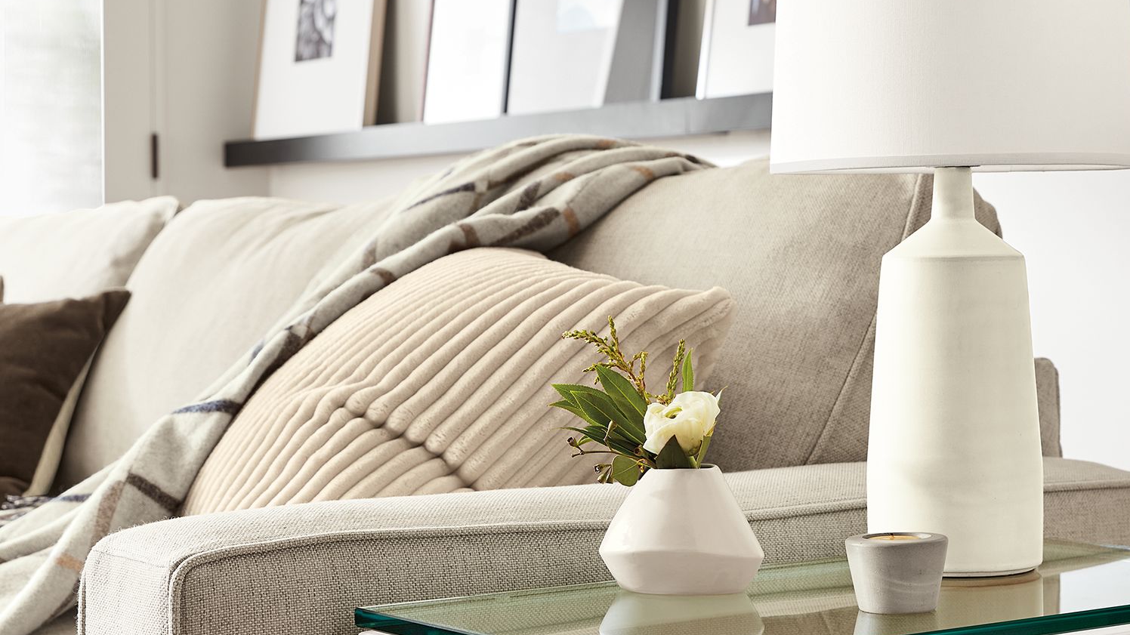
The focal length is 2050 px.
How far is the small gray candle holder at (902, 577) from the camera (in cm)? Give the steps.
Edges: (846, 555), (945, 555)
True span ≈ 6.1 cm
Apparent span = 945 - 846 = 99 px
Distance = focal length × true span / apparent span = 2050 × 6.1 / 99 = 126.3 cm
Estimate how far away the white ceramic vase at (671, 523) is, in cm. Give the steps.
Edges: (600, 550), (762, 550)
True span ≈ 10.1 cm
Apparent span = 762 - 600 = 162 px
Distance = focal length × true span / apparent span = 2050 × 10.1 / 162 = 127.8 cm
